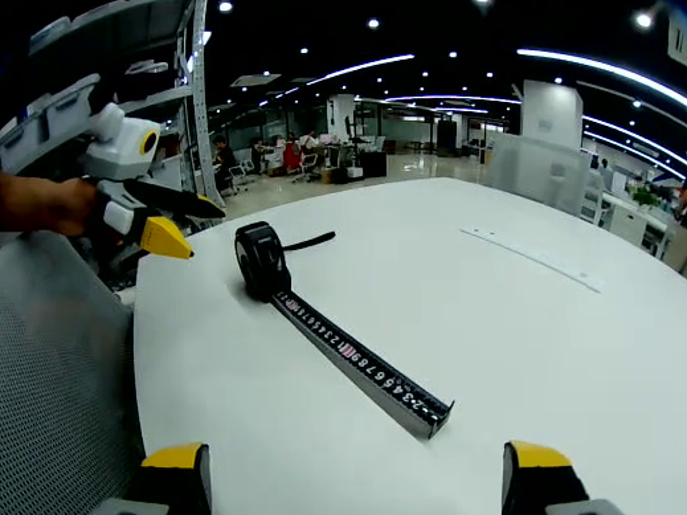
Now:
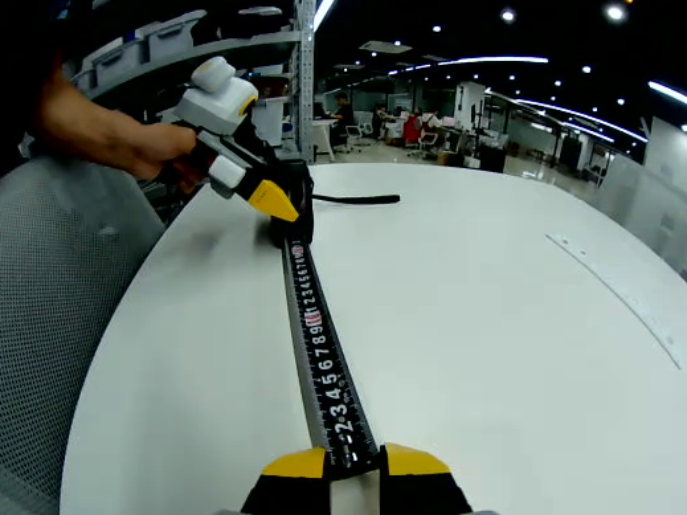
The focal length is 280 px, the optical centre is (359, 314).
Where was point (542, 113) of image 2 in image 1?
[412, 105]
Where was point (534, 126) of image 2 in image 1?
[406, 119]
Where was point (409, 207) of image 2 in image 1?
[339, 239]
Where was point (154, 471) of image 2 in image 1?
[292, 509]
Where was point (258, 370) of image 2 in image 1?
[323, 396]
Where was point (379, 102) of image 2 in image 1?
[254, 136]
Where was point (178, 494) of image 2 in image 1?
[325, 511]
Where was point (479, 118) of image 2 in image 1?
[354, 127]
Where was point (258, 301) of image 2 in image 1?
[282, 349]
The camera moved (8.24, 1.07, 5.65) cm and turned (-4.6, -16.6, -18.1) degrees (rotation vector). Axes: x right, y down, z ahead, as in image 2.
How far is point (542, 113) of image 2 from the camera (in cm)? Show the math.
In image 1: (412, 105)
Lens distortion: too large to triangulate
Depth ≈ 392.0 cm
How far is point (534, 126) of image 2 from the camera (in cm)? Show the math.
In image 1: (406, 119)
Lens distortion: too large to triangulate
Depth ≈ 412.5 cm
